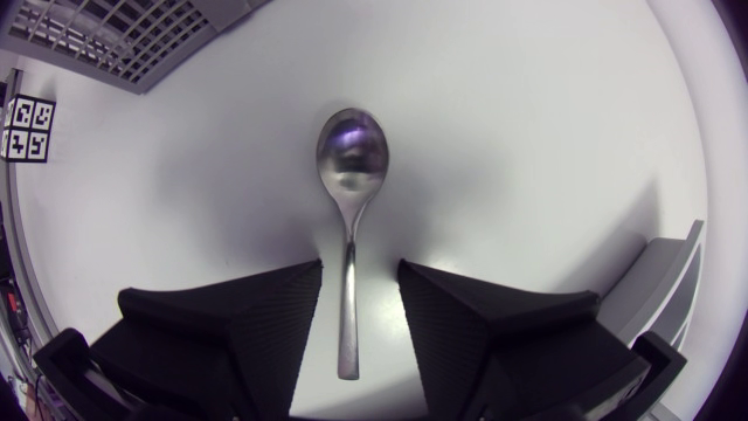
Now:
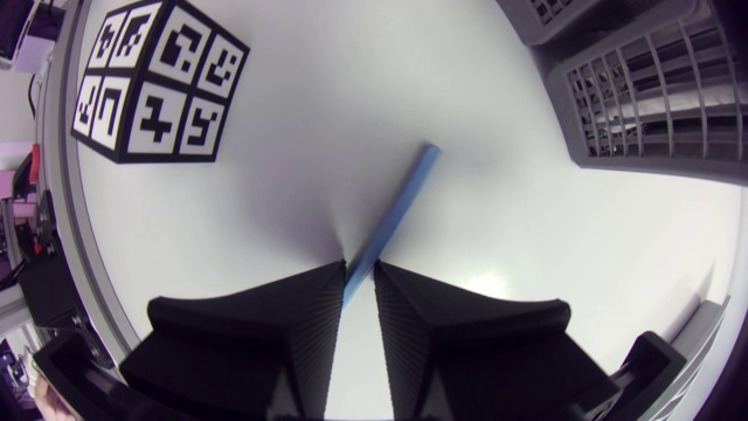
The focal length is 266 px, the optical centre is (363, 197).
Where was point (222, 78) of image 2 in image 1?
[43, 121]
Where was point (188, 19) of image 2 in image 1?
[24, 101]
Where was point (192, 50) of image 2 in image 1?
[27, 113]
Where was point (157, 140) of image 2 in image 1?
[19, 153]
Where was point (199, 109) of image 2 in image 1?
[34, 137]
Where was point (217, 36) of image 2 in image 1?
[37, 103]
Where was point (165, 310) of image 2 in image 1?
on the gripper
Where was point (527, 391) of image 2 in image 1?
on the gripper
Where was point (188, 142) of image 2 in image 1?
[32, 153]
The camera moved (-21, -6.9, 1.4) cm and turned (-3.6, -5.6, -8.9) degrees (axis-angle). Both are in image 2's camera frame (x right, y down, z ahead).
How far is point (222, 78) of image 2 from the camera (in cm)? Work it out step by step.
Match in image 1: (43, 121)
Lens distortion: too large to triangulate
Depth by eye ≈ 9.9 cm
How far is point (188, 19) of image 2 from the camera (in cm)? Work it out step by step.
Match in image 1: (24, 101)
Lens distortion: too large to triangulate
Depth by eye ≈ 6.3 cm
